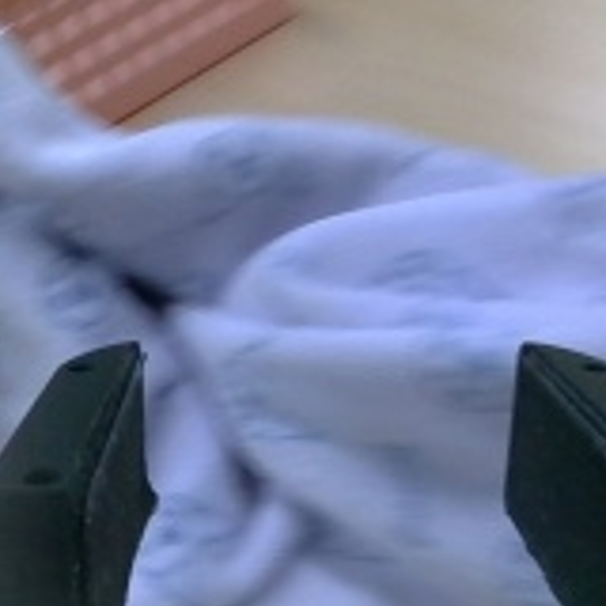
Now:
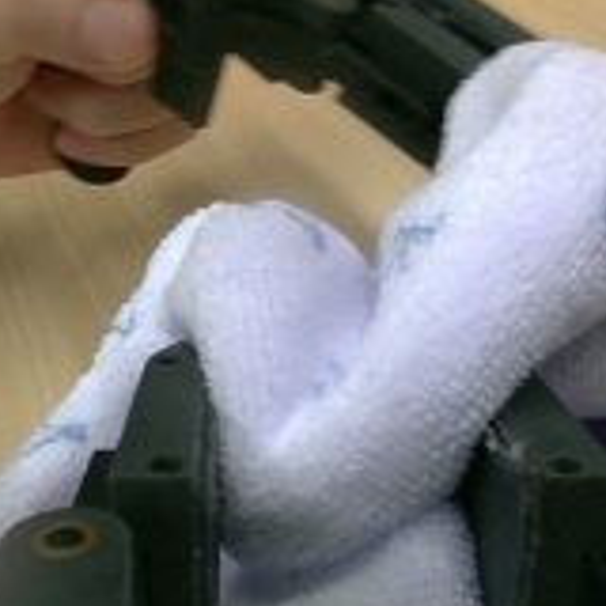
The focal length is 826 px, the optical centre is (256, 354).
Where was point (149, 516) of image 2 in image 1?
on the gripper
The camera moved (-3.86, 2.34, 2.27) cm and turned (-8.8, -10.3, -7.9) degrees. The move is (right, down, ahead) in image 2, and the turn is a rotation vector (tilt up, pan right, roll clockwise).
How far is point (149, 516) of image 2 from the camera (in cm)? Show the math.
Same point in image 1: it moves with the camera, so can't triangulate
Estimated depth ≈ 7.5 cm
